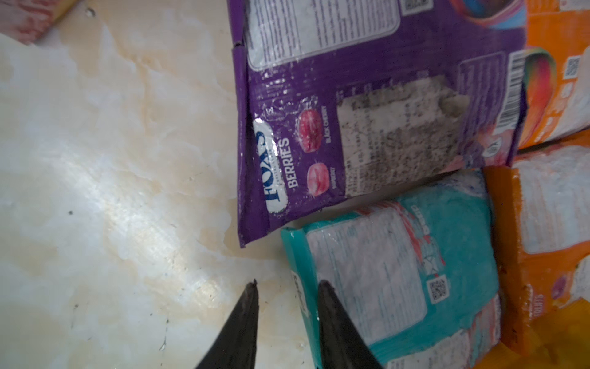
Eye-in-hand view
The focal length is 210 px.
> The point at (494,160) is how far from the camera in metres? Round it.
0.12
> how far away is the teal packet seen at (447,255) from the camera in this shot
(Unit: metres) Round it.
0.12
> what depth is the purple packet seen at (351,111) at
(Unit: metres) Round it.
0.09
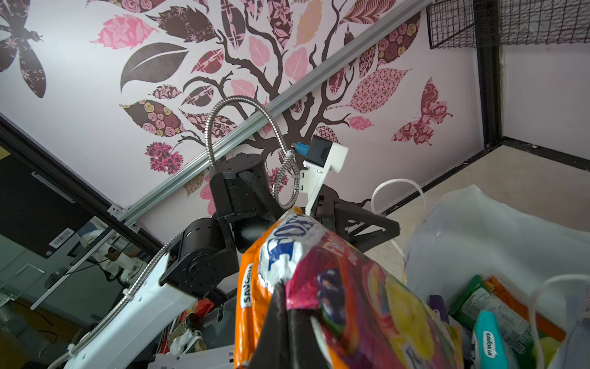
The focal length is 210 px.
> The point at (143,112) is how far from the camera in metres? Round it.
0.47
> how far away is the point at (235,124) from the camera in this shot
(Unit: metres) Round it.
0.51
> what depth is the point at (452,113) at
(Unit: metres) Round it.
0.60
